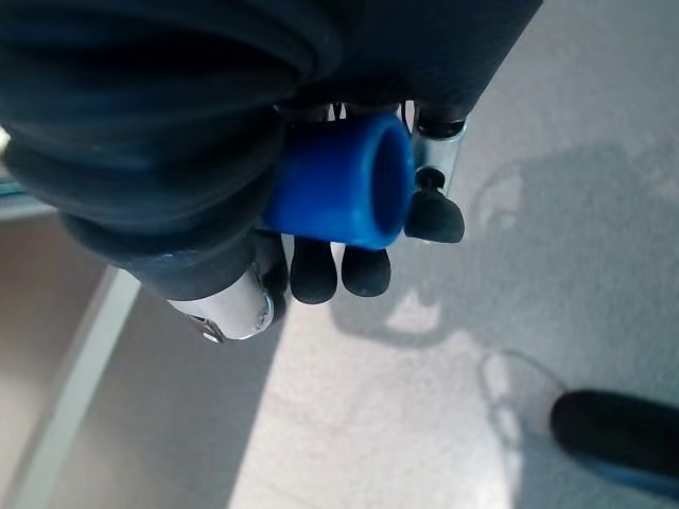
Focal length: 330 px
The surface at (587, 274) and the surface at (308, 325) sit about 12.0 inches from each other.
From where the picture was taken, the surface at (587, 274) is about 13.4 inches away.
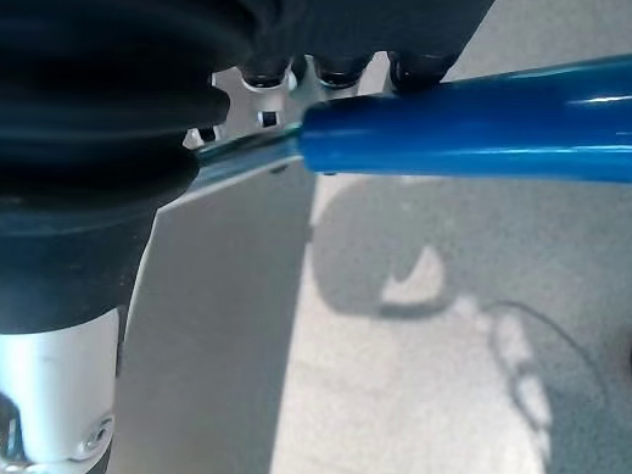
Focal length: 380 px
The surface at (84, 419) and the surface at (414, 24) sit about 4.6 inches from each other.
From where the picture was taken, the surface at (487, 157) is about 4.3 inches away.
